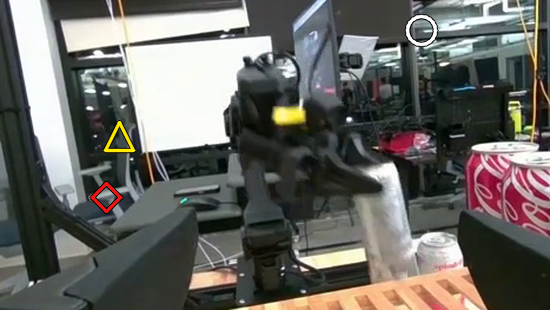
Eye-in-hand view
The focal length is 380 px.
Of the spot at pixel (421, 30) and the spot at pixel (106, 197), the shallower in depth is the spot at pixel (106, 197).
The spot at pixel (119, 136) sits 3.6m from the camera.
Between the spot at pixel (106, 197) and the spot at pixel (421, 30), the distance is 3.2m.
